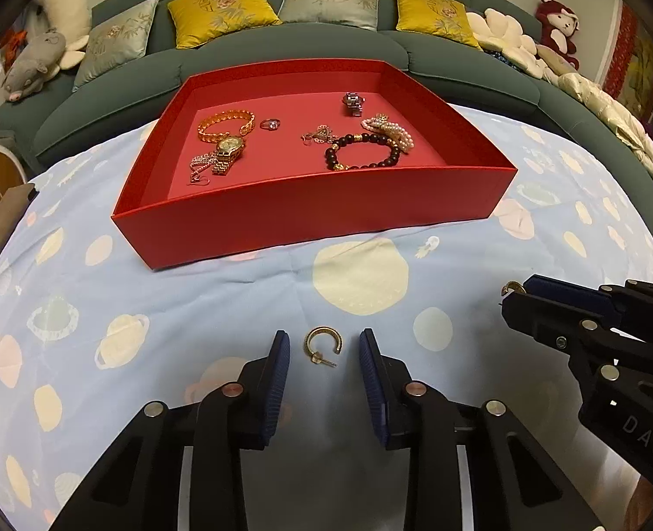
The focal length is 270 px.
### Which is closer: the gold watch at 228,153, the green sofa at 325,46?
gold watch

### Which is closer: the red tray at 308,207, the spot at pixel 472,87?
red tray at 308,207

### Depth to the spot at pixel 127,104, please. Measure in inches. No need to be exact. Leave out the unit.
21

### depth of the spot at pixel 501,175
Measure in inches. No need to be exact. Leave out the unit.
5

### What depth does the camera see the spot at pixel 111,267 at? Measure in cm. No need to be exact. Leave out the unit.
14

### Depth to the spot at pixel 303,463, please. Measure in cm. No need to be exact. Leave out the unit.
9

